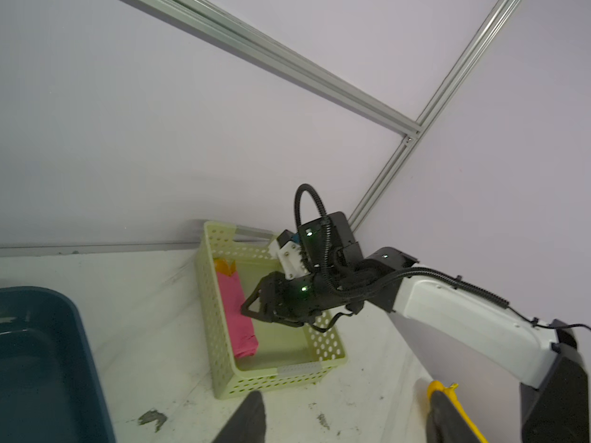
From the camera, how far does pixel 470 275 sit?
726mm

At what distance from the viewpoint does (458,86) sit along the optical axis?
748mm

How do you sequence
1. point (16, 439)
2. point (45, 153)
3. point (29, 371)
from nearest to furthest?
point (16, 439)
point (29, 371)
point (45, 153)

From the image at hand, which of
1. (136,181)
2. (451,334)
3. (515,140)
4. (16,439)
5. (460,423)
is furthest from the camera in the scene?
(515,140)

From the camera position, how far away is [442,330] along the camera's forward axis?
1.154 ft

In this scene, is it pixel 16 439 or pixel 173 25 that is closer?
pixel 16 439

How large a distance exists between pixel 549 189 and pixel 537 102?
0.18 m

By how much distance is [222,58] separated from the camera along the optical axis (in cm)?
49.0

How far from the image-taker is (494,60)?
2.258ft

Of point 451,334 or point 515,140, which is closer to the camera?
point 451,334

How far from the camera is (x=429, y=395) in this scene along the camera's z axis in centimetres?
65.6

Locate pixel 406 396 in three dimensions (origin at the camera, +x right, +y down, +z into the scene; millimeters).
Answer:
(238, 352, 646)

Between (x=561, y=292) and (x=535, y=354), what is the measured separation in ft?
1.39

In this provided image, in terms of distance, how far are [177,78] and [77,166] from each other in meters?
0.18

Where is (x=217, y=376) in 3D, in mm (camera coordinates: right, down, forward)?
(-110, 214, 492)

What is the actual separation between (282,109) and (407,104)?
0.34m

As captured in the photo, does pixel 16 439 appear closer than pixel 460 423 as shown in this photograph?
No

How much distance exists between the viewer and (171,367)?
494mm

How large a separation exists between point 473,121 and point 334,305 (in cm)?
58.2

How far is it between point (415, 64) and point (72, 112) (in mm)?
617

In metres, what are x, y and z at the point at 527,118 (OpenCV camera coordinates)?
(0.516, -0.216, 0.636)

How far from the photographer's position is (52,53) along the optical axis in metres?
0.41

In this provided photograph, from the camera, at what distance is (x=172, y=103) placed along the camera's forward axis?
0.51 m
